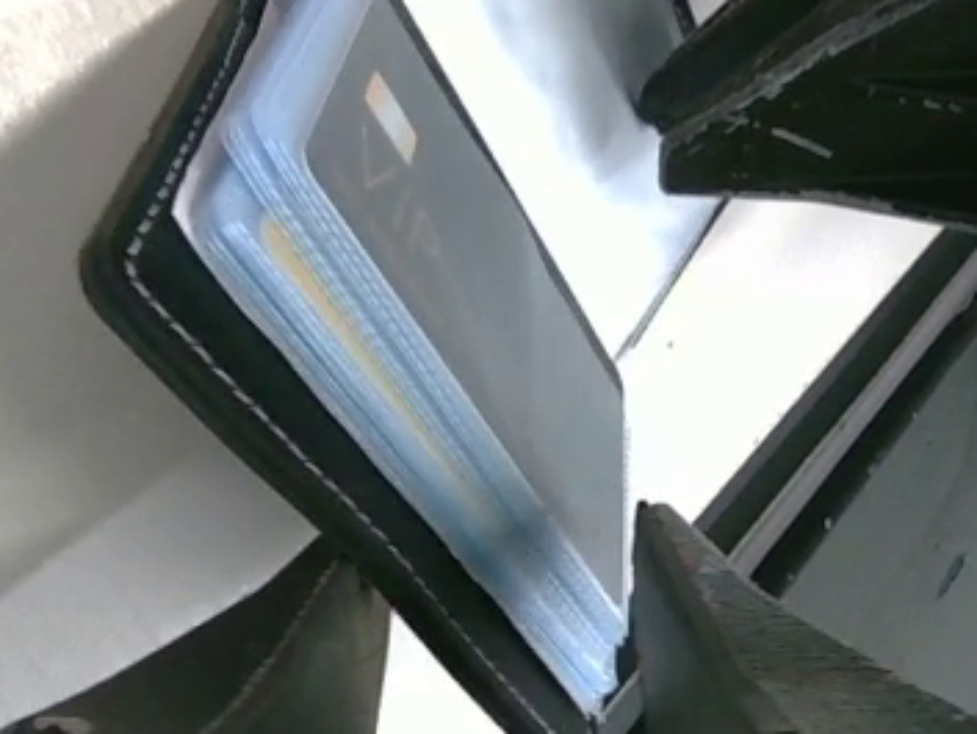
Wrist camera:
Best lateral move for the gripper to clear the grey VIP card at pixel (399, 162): right.
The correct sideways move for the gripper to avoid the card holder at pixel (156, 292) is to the right.
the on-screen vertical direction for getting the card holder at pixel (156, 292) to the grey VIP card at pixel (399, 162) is up
